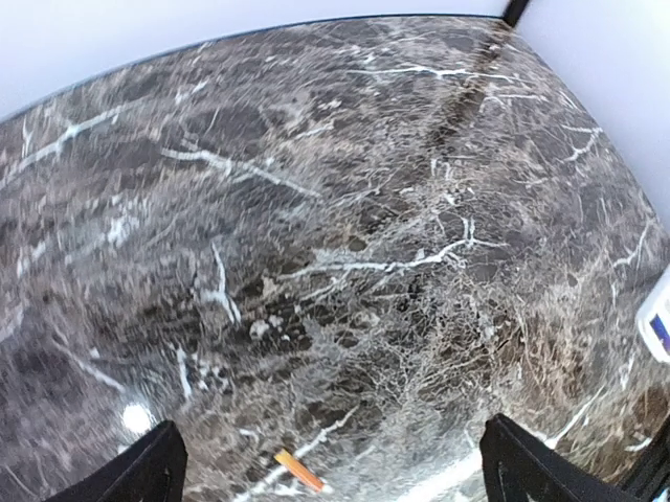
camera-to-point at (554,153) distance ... 16.0 inches
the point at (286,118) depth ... 14.3 inches
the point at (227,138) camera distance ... 13.5 inches
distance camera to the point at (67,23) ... 11.9 inches
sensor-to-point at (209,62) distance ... 15.3 inches
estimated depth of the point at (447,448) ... 10.0 inches
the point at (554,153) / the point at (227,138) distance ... 16.3 inches
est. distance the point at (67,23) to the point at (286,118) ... 12.7 inches
